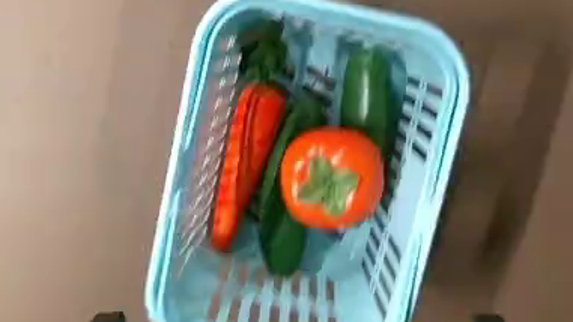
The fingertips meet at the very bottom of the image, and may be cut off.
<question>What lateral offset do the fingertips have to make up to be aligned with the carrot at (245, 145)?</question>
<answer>left: 0.074m</answer>
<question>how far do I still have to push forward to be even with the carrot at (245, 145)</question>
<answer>0.372m</answer>
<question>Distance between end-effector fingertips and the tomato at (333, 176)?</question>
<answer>0.329m</answer>
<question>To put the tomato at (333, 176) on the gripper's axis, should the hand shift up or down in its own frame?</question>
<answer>down</answer>
